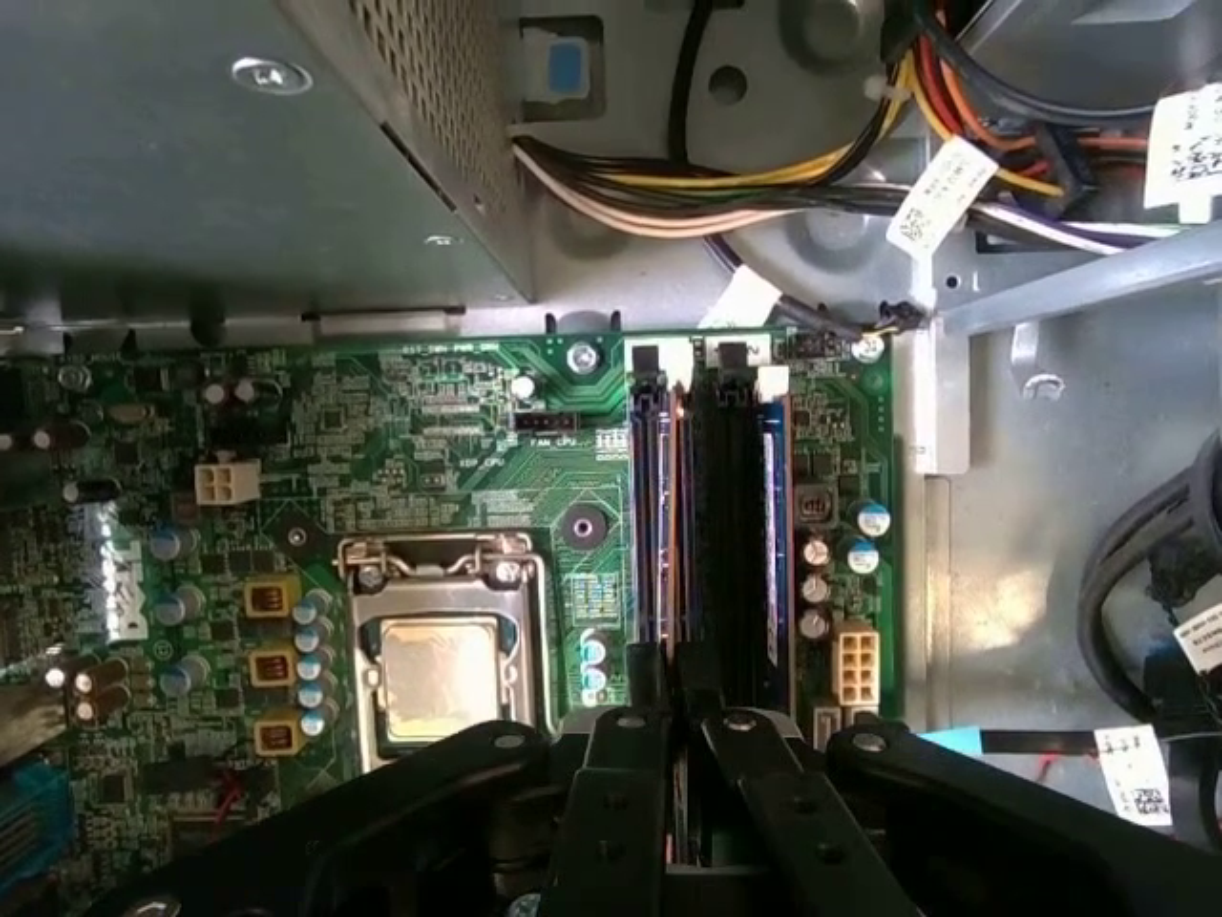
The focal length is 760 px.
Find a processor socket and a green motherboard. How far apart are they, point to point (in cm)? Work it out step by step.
Processor socket: pixel (447, 631), depth ≈ 19.3 cm
Green motherboard: pixel (218, 511), depth ≈ 19.7 cm
Difference in the image plane ≈ 6.8 cm
Depth difference = 19.7 - 19.3 = 0.4 cm
Straight-line distance = √(difference in the image plane² + depth difference²) = √(6.8² + 0.4²) = 6.8 cm
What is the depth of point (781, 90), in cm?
19.7
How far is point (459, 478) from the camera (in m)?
0.195
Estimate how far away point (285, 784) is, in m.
0.201
